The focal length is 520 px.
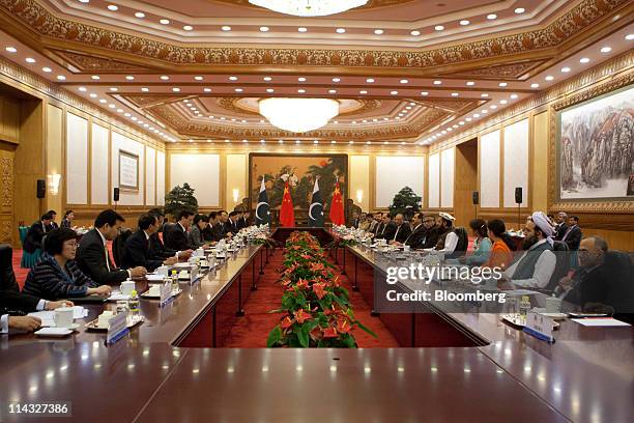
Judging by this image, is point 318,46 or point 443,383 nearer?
point 443,383

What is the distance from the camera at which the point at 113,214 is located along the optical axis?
397 centimetres

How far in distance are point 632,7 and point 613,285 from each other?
4.83 meters

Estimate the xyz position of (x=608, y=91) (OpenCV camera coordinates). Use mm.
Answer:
(4881, -2002, 8672)

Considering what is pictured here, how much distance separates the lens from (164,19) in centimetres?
816

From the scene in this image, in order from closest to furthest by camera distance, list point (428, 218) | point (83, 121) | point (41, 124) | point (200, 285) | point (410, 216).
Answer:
point (200, 285), point (428, 218), point (41, 124), point (83, 121), point (410, 216)

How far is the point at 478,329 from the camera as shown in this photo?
2.29 meters

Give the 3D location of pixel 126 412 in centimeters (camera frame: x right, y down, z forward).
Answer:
(-48, 51, 131)

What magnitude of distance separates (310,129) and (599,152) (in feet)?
22.9

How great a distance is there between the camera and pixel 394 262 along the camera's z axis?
5.13 m

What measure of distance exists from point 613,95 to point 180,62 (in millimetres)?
7310

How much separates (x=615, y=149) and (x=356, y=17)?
4813 millimetres

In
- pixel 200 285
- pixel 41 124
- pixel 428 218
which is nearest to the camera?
pixel 200 285

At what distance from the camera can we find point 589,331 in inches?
89.9

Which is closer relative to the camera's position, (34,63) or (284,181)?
(34,63)

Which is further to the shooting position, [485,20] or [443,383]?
[485,20]

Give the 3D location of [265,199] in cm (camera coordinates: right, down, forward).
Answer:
(-142, -33, 1434)

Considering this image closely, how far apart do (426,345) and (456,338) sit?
665 millimetres

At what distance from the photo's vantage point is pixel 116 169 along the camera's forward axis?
14.2 m

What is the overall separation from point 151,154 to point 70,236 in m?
15.1

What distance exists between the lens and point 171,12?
8.10 metres

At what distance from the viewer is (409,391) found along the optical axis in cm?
149

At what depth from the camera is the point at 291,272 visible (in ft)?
11.3
